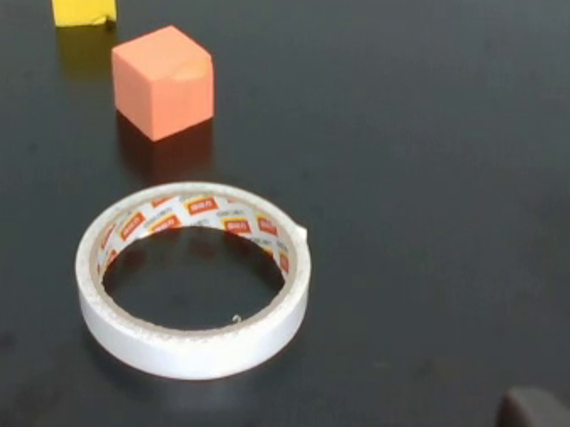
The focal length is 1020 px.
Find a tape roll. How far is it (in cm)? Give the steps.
Pixel: (161, 351)
Opposite edges: (76, 281), (309, 281)
Span in the image = 309 − 76 = 233 px
Actual span ≈ 8.9 cm
Distance = focal length × actual span ÷ span in the image = 1020 × 8.9 ÷ 233 = 39.0 cm
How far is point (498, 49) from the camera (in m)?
0.547
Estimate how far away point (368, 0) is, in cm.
58.8
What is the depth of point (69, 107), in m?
0.516
